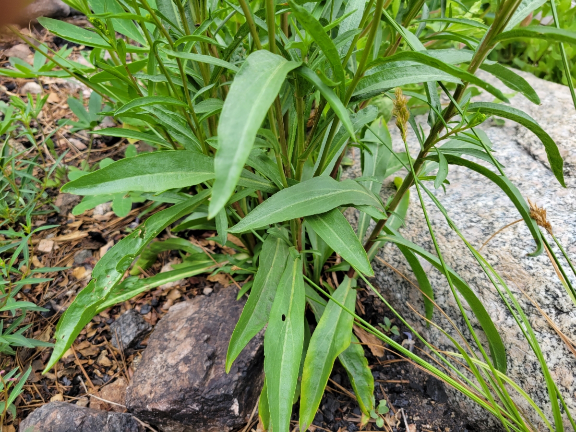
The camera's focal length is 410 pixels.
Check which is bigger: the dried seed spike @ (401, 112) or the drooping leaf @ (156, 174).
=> the drooping leaf
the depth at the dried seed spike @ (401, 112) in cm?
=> 23.2cm
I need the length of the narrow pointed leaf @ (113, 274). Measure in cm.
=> 14.0cm
